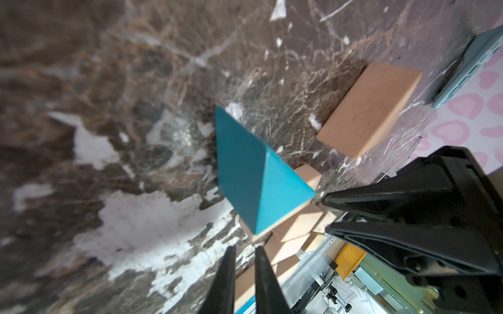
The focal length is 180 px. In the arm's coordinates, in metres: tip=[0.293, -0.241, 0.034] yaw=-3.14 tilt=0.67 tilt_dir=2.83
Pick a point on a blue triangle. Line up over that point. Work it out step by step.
Blue triangle: pixel (253, 174)
Spot straight below the gripper: (224, 225)
Gap right in the image ≈ -0.001 m
Gap up in the image ≈ 0.060 m
Image right, in the arm's axes = (cos(yaw), sin(yaw)) = (cos(-3.14), sin(-3.14)) = (-1.000, -0.002)
Image up, in the arm's axes = (-sin(yaw), cos(yaw)) = (0.002, -1.000)
Move = gap right × image right + gap up × image up = -0.001 × (-1.000, -0.002) + 0.060 × (0.002, -1.000) = (0.001, -0.060) m
Goal = tip + move = (0.293, -0.241) + (0.001, -0.060) = (0.294, -0.301) m
Length of the move = √(0.001² + (-0.060)²) = 0.060 m
Lined up already (within 0.02 m)? 0.060 ≥ 0.02, so no
